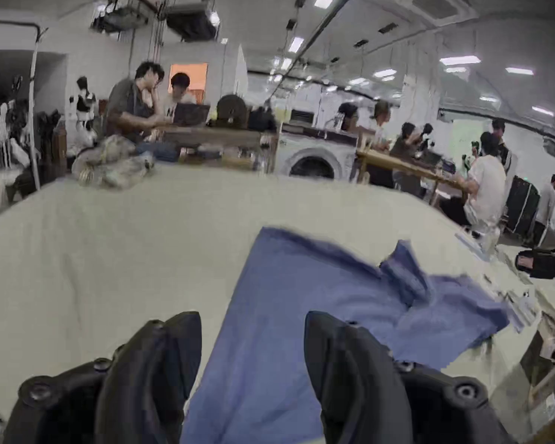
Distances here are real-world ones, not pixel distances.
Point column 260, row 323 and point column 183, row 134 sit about 1469 millimetres from each other.
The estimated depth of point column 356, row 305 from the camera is 343 millimetres.
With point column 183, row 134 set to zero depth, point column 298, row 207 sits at -635 millimetres.
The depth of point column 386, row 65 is 5589 millimetres.
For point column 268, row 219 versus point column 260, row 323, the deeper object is point column 268, row 219.
